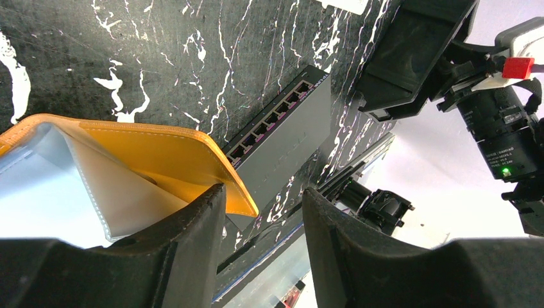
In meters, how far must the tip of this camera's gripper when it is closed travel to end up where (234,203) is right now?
0.027

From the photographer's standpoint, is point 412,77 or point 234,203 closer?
point 234,203

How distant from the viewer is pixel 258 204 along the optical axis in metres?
0.293

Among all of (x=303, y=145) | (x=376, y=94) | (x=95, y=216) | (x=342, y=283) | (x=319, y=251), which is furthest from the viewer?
(x=376, y=94)

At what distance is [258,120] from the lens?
248 millimetres

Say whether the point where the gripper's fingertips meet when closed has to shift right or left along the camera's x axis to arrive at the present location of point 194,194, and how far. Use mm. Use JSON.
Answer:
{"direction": "left", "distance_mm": 39}

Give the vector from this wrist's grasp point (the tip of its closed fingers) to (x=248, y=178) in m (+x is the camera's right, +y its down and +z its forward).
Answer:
(-0.014, 0.002, 0.099)

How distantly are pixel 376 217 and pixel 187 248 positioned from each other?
0.564 m

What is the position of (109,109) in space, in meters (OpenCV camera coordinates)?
(-0.084, -0.025, 0.147)

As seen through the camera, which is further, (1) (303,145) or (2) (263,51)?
(1) (303,145)

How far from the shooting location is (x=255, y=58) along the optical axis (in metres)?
0.211

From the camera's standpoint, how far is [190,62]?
0.170 meters

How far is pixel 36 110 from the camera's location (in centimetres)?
12.3

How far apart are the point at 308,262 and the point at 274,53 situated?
2.647ft

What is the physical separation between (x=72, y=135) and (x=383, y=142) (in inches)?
29.87

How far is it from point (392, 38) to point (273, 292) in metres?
0.652

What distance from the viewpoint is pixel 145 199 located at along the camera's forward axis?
0.459 feet

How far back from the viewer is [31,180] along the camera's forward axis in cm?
12.5

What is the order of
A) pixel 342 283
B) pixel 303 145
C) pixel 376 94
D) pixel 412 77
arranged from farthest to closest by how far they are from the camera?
pixel 376 94
pixel 412 77
pixel 303 145
pixel 342 283

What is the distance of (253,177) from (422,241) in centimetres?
45.8

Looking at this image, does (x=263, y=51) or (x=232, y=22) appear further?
(x=263, y=51)

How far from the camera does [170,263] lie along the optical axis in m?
0.065

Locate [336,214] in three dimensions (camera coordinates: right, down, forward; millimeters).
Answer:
(25, 21, 100)

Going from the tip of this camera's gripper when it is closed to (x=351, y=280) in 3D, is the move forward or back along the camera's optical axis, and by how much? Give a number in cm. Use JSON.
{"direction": "back", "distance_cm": 8.6}

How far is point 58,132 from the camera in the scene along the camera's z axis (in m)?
0.124

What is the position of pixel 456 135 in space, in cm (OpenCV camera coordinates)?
(48.5, -5.4, 70.3)

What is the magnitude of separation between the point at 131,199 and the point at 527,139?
1.301 ft
